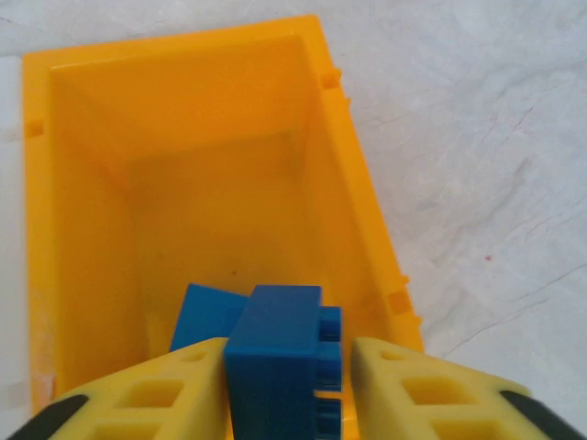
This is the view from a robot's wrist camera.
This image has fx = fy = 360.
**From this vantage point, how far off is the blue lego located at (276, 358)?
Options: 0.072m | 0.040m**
0.072m

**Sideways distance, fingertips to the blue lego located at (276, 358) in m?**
Left by 0.003m.

